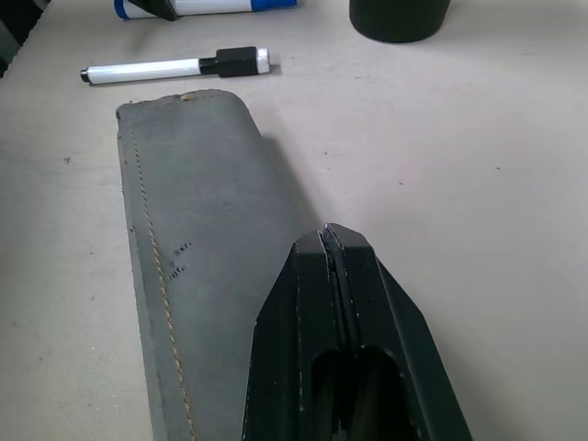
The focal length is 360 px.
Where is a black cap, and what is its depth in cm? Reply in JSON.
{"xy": [384, 20], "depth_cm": 19.5}
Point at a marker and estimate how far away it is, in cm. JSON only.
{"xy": [237, 62], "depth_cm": 18.8}
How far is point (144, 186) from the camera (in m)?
0.123
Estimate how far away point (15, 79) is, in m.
0.206
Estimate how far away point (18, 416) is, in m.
0.107
